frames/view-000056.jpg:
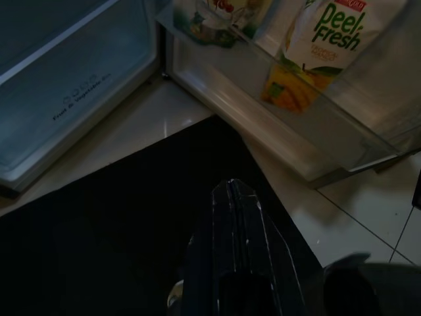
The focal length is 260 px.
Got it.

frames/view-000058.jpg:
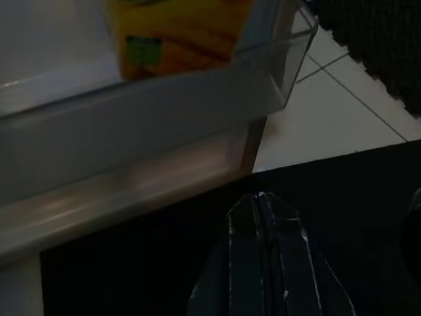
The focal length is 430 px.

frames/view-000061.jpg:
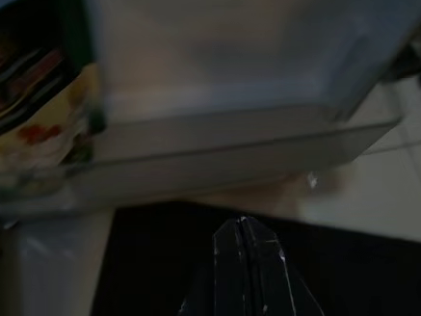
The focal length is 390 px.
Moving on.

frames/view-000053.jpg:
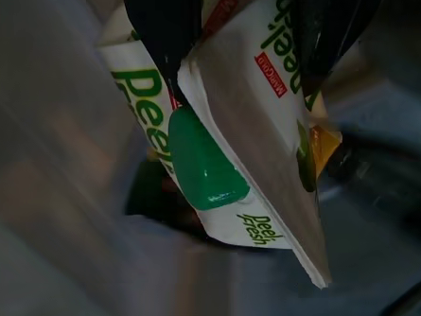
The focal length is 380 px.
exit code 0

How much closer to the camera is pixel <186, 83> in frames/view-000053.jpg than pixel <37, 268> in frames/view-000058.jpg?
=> 55.7 centimeters.
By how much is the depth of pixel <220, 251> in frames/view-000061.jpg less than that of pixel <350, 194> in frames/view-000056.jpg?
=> 66.2 centimeters.
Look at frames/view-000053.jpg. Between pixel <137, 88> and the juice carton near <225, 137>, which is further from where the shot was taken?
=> Pixel <137, 88>.
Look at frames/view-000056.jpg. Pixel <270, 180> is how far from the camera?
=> 72.7 centimeters.
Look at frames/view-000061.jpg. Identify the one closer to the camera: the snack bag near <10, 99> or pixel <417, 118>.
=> The snack bag near <10, 99>.
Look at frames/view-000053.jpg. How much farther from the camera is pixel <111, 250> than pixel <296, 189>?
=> 23.9 centimeters.
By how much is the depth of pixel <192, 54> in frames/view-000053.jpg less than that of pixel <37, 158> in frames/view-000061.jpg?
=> 25.7 centimeters.
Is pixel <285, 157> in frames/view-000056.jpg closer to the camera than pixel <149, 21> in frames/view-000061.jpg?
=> No.
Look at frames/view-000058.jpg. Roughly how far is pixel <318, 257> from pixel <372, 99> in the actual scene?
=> 83.7 centimeters.
